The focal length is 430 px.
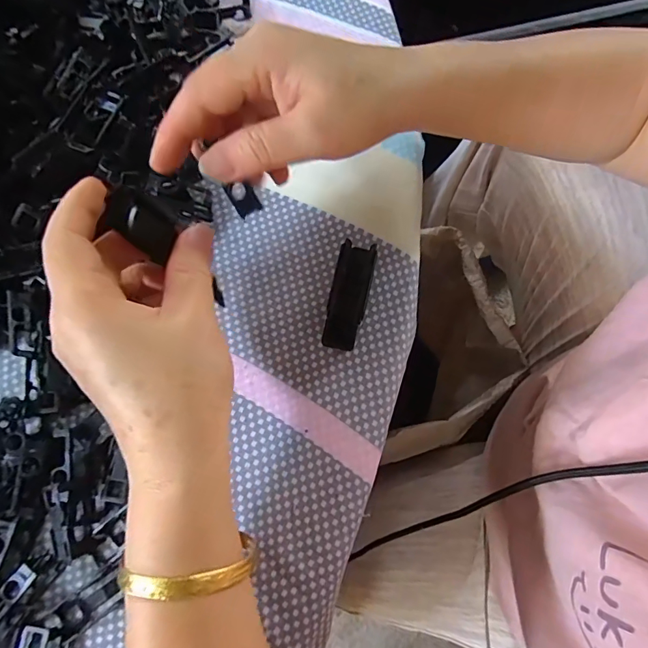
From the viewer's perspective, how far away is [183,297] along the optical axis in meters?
0.19

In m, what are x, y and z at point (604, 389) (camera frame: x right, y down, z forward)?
(0.168, 0.039, 0.247)

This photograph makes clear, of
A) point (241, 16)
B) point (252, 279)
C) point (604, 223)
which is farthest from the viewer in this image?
point (604, 223)

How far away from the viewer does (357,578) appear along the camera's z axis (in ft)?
1.50

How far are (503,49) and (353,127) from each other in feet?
0.36

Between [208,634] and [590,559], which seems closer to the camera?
[208,634]

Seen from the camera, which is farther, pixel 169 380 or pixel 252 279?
pixel 252 279

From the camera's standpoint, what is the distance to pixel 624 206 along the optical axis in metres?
0.34

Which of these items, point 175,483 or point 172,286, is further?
point 172,286

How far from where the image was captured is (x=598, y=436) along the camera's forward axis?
23.3 centimetres

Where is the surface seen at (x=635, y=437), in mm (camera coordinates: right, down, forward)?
(166, 61, 217)

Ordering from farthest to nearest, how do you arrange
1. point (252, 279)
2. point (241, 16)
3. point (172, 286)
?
point (241, 16) > point (252, 279) > point (172, 286)

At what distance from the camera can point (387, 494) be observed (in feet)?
1.62

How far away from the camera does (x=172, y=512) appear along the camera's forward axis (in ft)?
0.55

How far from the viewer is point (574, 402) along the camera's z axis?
268 millimetres

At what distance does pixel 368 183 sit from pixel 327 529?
0.688 feet

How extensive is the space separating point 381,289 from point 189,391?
0.14 meters

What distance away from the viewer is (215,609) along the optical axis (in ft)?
0.57

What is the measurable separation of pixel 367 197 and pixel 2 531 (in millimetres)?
271

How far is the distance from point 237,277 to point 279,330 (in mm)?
43

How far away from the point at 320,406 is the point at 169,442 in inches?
3.89

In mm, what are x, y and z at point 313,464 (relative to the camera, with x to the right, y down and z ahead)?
(-5, 78, 242)

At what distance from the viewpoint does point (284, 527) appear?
23.5 centimetres
